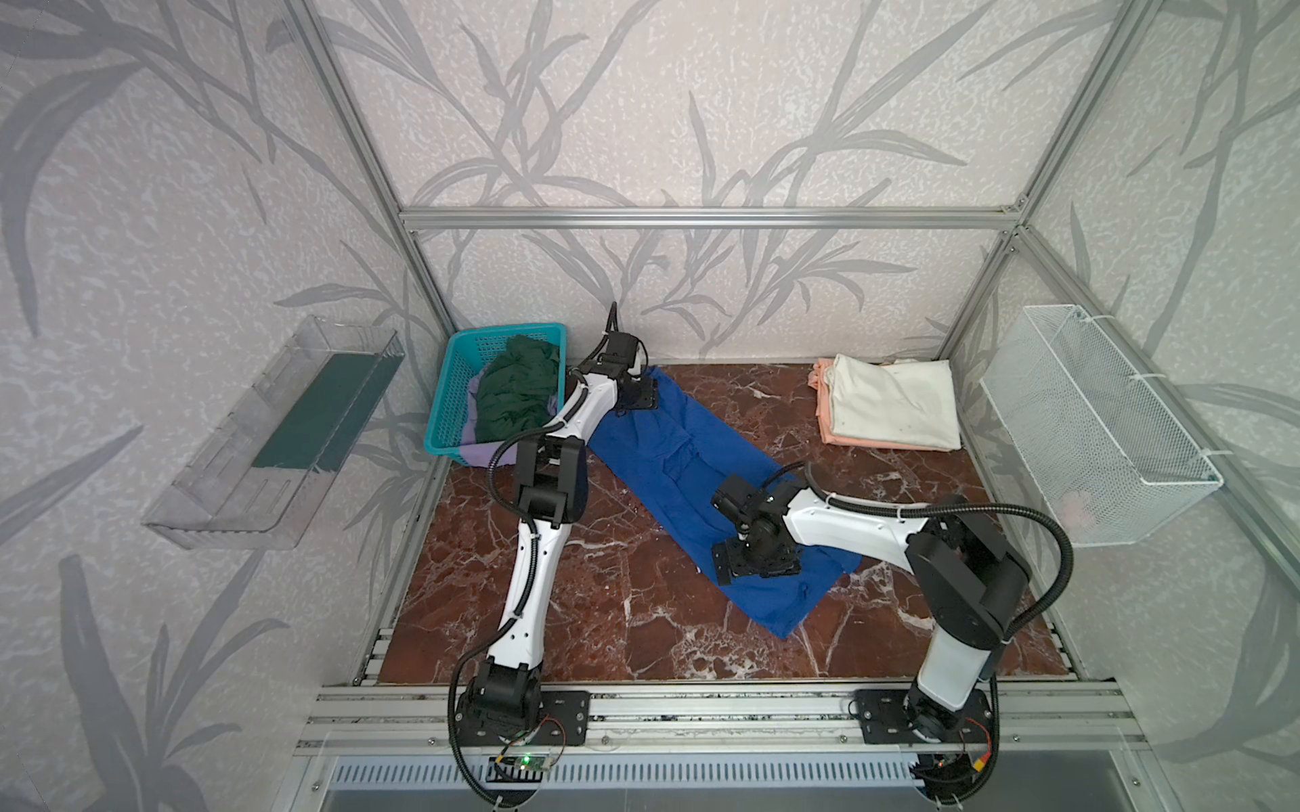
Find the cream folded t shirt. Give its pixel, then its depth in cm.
(906, 404), 109.9 cm
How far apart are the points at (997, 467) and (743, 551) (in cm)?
66.1
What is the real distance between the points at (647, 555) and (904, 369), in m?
0.726
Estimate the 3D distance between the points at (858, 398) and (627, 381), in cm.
53.3
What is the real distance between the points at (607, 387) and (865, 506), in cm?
46.4
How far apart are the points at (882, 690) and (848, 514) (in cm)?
38.8
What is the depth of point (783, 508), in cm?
64.6
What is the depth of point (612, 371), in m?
0.877
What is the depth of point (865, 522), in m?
0.555
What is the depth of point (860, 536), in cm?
56.2
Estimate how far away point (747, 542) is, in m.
0.784
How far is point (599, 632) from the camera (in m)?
0.836
